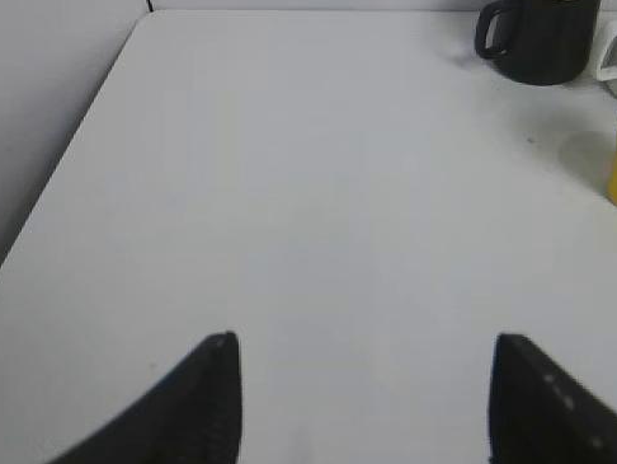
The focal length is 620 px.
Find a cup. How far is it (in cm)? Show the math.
Location: (547, 9)
Edges: (486, 6), (593, 29)
Apparent size = √((593 − 486)² + (29 − 6)²) = 109 px
Actual size ≈ 9.7 cm
Distance = focal length × actual size ÷ apparent size = 620 × 9.7 ÷ 109 = 55.2 cm
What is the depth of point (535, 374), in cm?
9.9
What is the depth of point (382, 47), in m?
0.632
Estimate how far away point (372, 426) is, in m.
0.358
